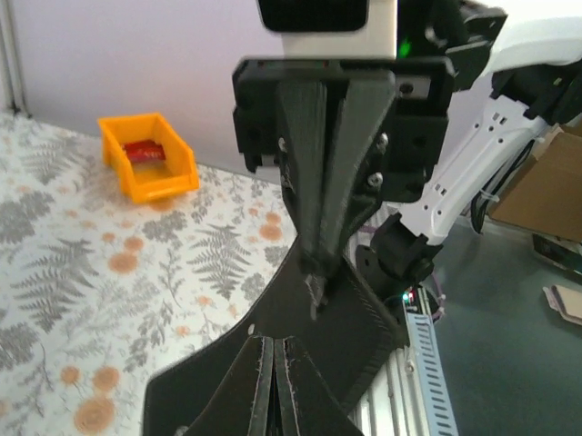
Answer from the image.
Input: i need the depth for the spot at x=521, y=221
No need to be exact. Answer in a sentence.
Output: The spot at x=521, y=221 has a depth from the camera of 0.92 meters.
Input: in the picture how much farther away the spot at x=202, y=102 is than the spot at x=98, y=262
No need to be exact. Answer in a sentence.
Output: The spot at x=202, y=102 is more remote from the camera than the spot at x=98, y=262 by 0.24 meters.
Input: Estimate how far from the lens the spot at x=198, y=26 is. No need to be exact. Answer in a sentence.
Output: Seen from the camera, the spot at x=198, y=26 lies at a depth of 0.70 meters.
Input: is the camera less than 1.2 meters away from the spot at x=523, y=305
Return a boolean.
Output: true
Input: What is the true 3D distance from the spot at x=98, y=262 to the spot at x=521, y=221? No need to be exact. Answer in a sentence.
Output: In the real scene, the spot at x=98, y=262 and the spot at x=521, y=221 are separated by 0.88 meters, point to point.
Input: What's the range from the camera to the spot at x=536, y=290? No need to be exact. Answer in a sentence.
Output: The camera is separated from the spot at x=536, y=290 by 0.77 meters.
